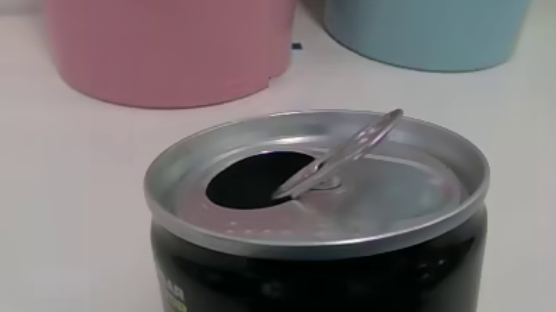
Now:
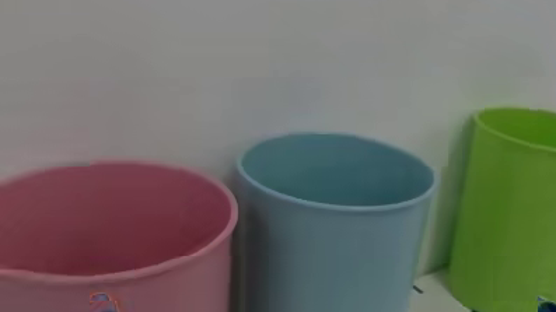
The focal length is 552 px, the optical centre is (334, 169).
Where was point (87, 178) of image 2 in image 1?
out of view
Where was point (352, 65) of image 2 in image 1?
out of view
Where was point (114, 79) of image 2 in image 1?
out of view
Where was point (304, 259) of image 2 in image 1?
out of view
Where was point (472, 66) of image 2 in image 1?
out of view
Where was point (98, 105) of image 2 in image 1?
out of view
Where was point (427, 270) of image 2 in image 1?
out of view
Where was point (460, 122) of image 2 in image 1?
out of view
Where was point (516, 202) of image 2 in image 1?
out of view
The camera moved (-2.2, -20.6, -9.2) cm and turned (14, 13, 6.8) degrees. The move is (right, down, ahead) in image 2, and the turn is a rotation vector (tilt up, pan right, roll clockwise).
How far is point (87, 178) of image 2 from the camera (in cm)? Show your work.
Same point in image 1: out of view, so can't triangulate
Depth ≈ 41.2 cm
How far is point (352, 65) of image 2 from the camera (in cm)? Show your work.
Same point in image 1: out of view, so can't triangulate
Depth ≈ 53.8 cm
